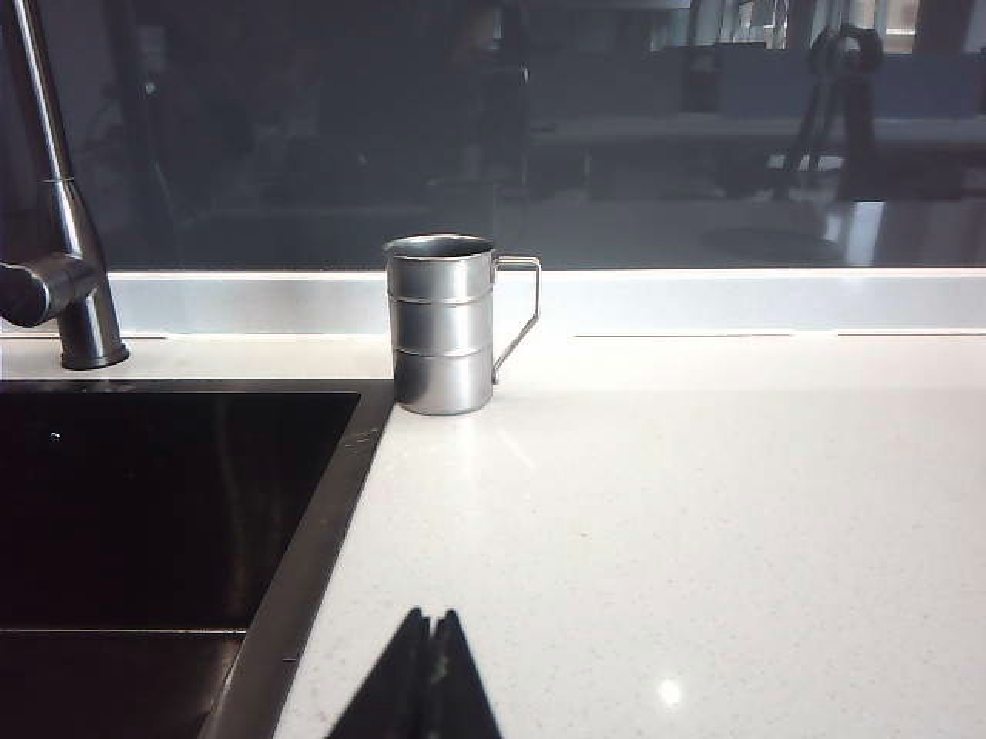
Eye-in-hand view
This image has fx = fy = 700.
Q: How long is a straight line from the fingertips to the mug? Roughly is fine. Say it as you would aloud.
A: thirty-five centimetres
